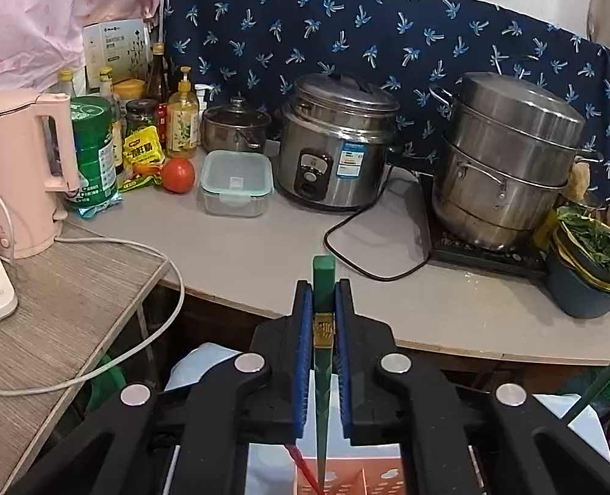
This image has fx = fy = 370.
Euclidean distance the lunchbox @ <236, 183> to the red chopstick @ <310, 479> (centimeters): 57
the red chopstick @ <310, 479> range from camera (centimeters): 28
3D dist the point at <455, 208> to the point at <231, 77> (centimeters): 73
sensor-to-lunchbox @ <236, 183> distance (centimeters): 73
distance the point at <390, 197> to the point at <137, 243> (centimeters): 62
farther one between the point at <225, 392> and the point at <137, 243>: point at <137, 243>
farther from lens, the point at <390, 197> or the point at <367, 254>: point at <390, 197>
